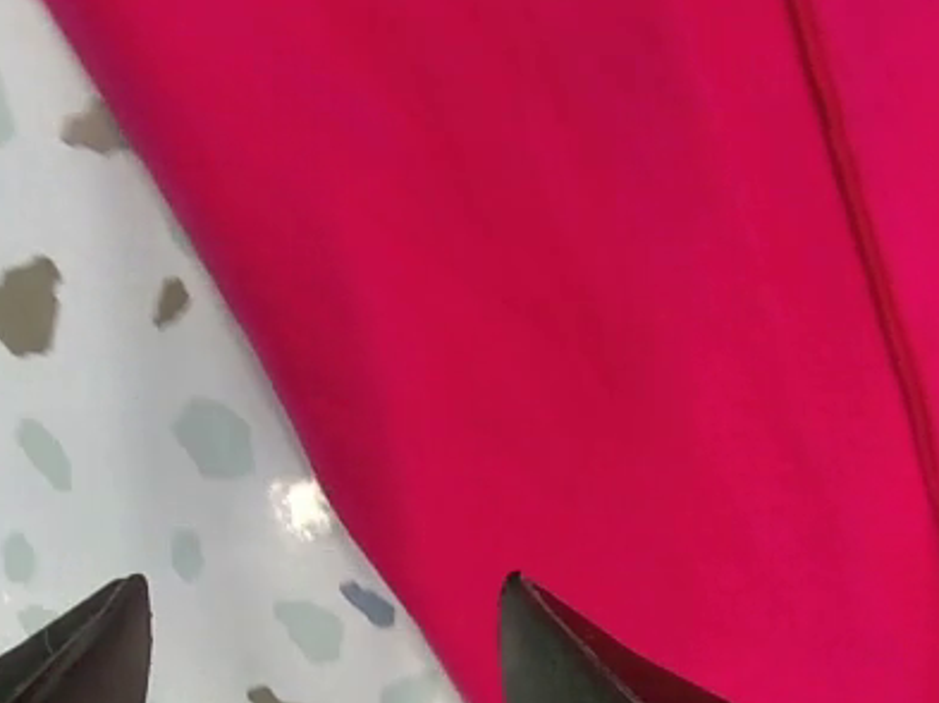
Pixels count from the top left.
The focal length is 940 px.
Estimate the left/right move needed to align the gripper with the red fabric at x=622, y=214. right: 0.063 m
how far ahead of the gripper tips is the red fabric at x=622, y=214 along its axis 0.091 m
